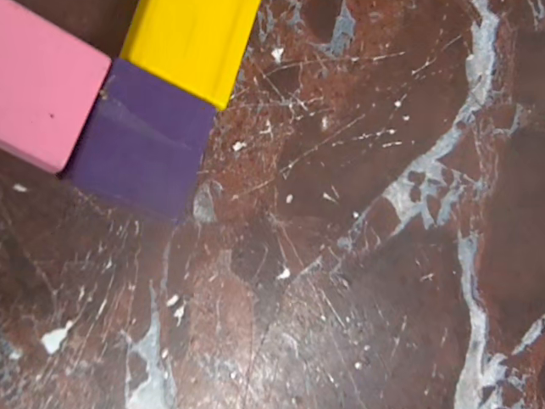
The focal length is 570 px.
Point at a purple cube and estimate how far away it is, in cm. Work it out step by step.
Position in the image: (141, 148)
Edge pixels: (121, 203), (172, 85)
Apparent span = √((172 - 121)² + (203 - 85)²) = 129 px
Physical span ≈ 3.1 cm
Depth = focal length · physical span / apparent span = 570 · 3.1 / 129 = 13.7 cm
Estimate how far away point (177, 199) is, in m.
0.143
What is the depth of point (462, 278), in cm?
19.5
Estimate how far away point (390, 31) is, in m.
0.191
